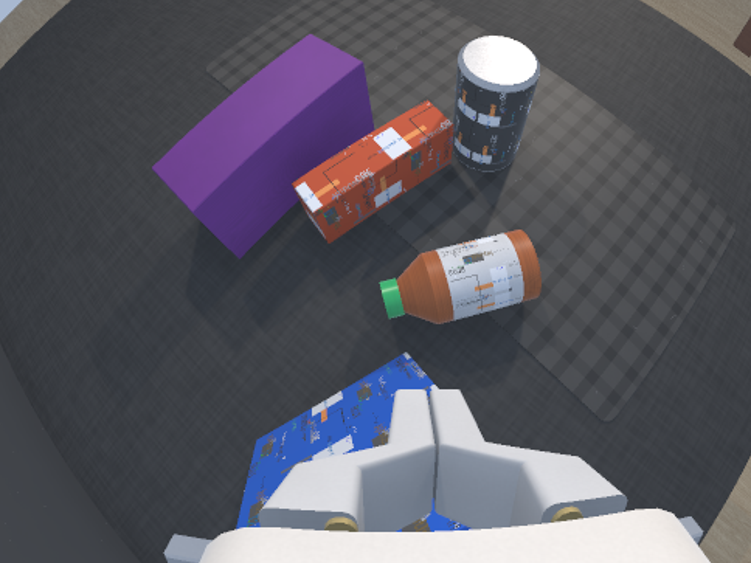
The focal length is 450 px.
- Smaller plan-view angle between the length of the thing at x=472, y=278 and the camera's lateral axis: 13 degrees
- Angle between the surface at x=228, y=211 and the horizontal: 90 degrees
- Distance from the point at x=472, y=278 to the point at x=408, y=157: 12 centimeters
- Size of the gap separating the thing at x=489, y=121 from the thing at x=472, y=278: 8 centimeters
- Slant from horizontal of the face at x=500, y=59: 0 degrees
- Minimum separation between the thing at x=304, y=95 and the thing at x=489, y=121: 8 centimeters
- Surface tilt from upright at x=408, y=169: 0 degrees
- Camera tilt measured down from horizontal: 70 degrees
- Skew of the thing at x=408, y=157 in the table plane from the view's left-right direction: 35 degrees
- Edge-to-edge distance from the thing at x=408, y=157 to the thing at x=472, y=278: 7 centimeters
